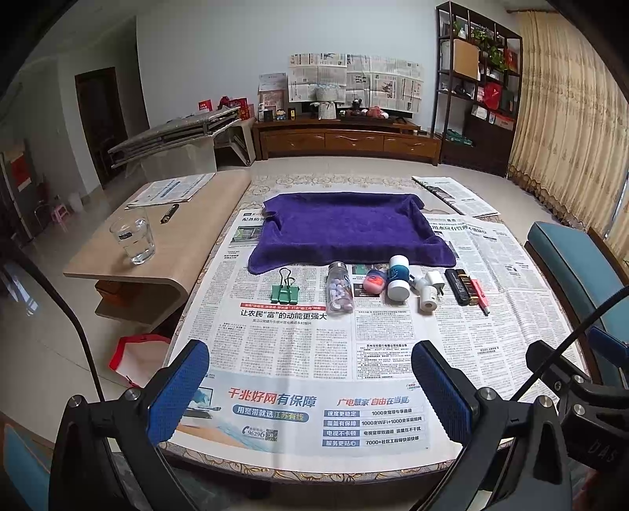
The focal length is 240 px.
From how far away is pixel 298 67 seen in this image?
1.591 metres

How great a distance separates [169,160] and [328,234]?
1.443m

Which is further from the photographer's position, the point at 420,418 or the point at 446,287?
the point at 446,287

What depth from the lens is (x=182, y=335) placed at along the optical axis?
330 mm

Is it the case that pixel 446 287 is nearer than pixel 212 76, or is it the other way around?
pixel 446 287

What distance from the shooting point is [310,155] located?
2131mm

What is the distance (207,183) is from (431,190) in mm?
681

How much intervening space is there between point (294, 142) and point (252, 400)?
2.224 m

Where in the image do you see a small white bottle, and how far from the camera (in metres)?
[426,298], 0.336 metres

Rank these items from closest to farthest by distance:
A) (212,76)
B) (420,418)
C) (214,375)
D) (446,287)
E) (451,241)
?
(420,418) < (214,375) < (446,287) < (451,241) < (212,76)

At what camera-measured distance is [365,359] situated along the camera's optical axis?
0.298 m

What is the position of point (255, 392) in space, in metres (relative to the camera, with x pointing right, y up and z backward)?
(-0.068, -0.148, -0.270)

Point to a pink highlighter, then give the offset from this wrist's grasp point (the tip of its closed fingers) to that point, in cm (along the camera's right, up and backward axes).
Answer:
(480, 297), offset (29.6, -0.7, -21.4)

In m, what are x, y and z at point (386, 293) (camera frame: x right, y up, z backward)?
(0.122, -0.032, -0.378)

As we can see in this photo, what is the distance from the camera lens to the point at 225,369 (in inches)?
11.49

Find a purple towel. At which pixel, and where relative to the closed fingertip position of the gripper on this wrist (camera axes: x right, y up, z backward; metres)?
[347, 232], offset (0.077, 0.120, -0.361)

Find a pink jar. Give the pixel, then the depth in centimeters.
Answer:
(374, 281), 37.2 centimeters

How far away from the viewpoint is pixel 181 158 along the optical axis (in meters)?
1.279

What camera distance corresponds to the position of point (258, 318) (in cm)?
35.2

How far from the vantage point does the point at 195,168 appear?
1367 millimetres

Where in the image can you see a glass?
(134, 236)

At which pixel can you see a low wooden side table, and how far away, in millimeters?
(184, 236), 446 millimeters

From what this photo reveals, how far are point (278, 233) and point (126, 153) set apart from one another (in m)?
1.573
